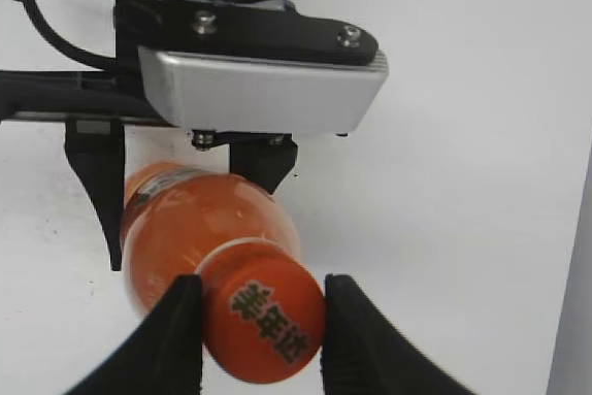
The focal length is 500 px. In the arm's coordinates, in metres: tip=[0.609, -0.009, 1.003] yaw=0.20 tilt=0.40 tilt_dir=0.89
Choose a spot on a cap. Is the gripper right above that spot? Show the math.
Cap: at (265, 321)
Going straight down, the gripper lands at: (264, 317)
Error right in the image ≈ -0.003 m
Error up in the image ≈ 0.004 m
Image right, in the arm's axes = (cos(yaw), sin(yaw)) = (cos(0.20), sin(0.20)) = (0.980, 0.199)
Image up, in the arm's axes = (-sin(yaw), cos(yaw)) = (-0.199, 0.980)
Move = error right × image right + error up × image up = -0.003 × (0.980, 0.199) + 0.004 × (-0.199, 0.980) = (-0.004, 0.003) m
Goal = tip + move = (0.609, -0.009) + (-0.004, 0.003) = (0.605, -0.006) m
Distance to move = √((-0.004)² + 0.003²) = 0.005 m
Lined up (within 0.02 m)? 0.005 < 0.02, so yes
